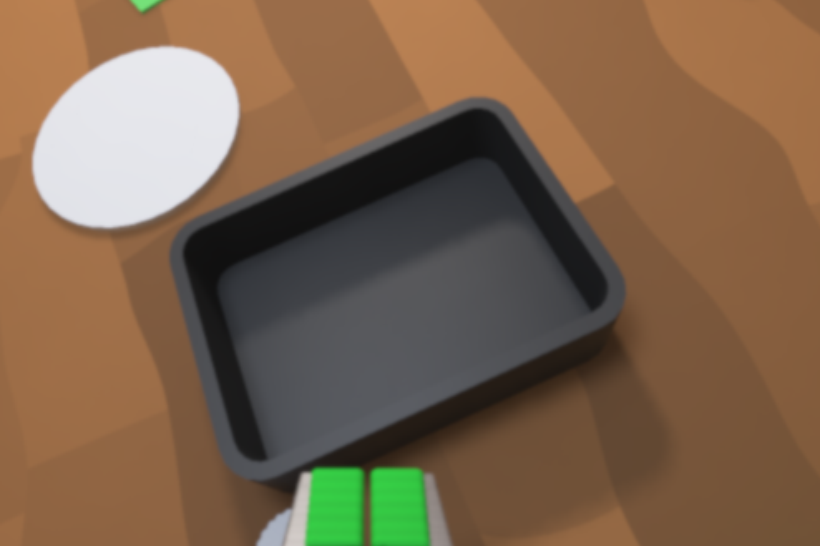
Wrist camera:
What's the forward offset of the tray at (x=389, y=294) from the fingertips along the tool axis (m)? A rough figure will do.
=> 0.12 m more.
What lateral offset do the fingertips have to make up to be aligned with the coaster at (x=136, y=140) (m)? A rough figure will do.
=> 0.10 m to the left to line up with the coaster at (x=136, y=140).
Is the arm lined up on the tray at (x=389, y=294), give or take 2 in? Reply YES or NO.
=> YES
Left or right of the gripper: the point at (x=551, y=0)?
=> Right, that's it.
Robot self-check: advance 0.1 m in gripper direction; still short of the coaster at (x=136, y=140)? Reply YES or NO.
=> YES
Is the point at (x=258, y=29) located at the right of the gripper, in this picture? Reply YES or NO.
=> NO
